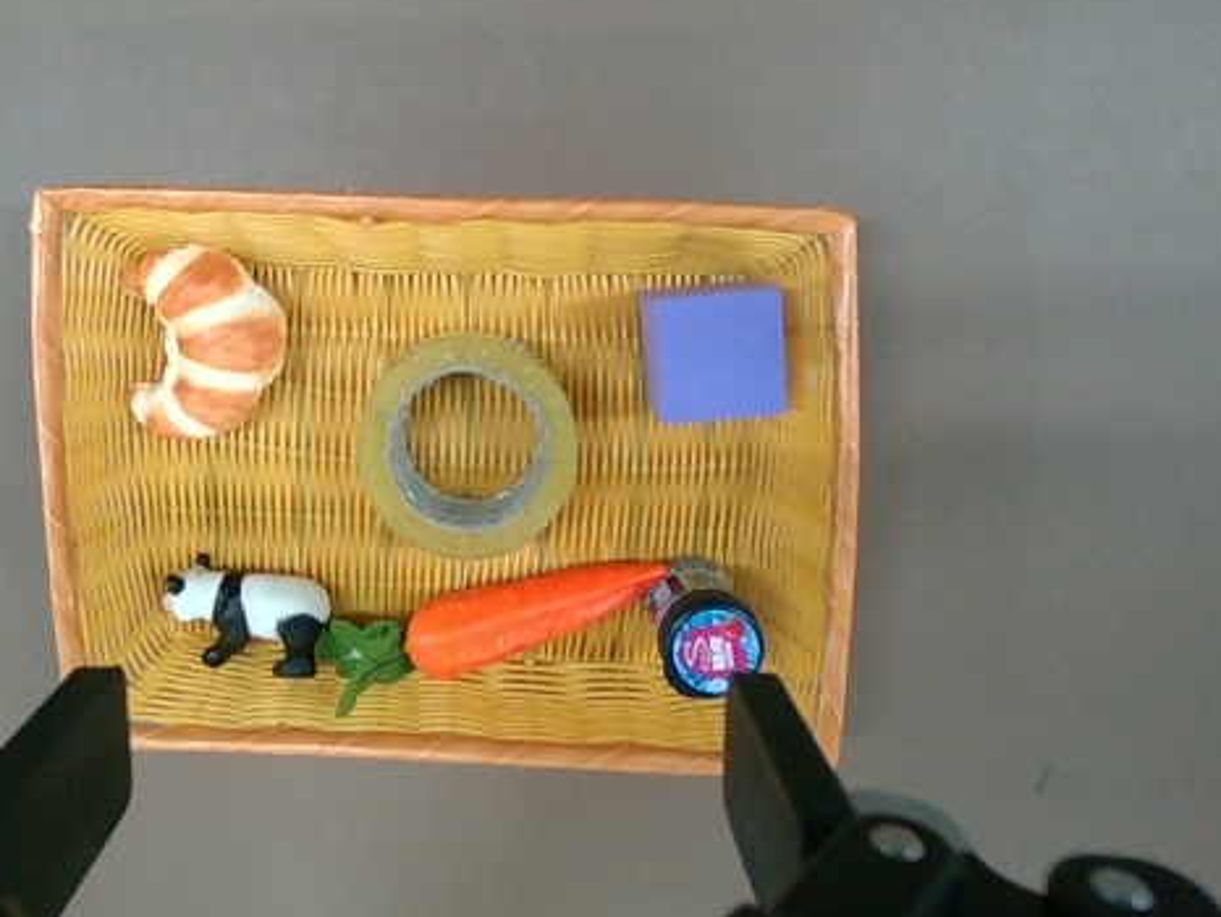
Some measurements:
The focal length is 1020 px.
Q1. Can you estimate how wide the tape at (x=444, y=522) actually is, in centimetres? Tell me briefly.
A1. To fit around the tape at (x=444, y=522), the fingers should spread 11.1 centimetres.

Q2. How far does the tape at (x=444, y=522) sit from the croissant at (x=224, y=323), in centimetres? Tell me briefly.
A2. The real-world distance between the croissant at (x=224, y=323) and the tape at (x=444, y=522) is approximately 15.1 centimetres.

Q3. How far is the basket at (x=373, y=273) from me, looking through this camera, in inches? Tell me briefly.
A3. The camera is separated from the basket at (x=373, y=273) by 21.5 inches.

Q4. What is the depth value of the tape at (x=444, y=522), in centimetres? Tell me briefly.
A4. Relative to the camera, the tape at (x=444, y=522) sits at a depth of 52.7 centimetres.

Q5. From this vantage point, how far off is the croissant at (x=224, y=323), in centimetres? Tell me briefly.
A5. The distance from the camera to the croissant at (x=224, y=323) is 50.2 centimetres.

